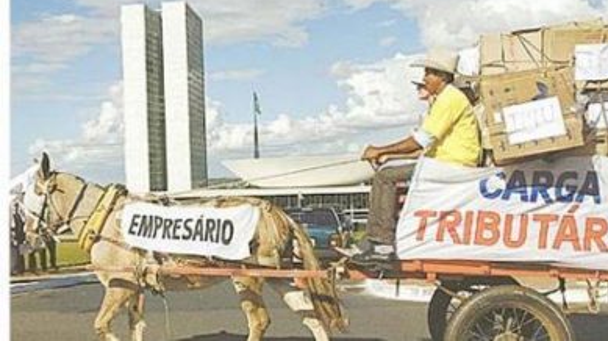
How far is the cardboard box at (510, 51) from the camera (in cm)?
579.3
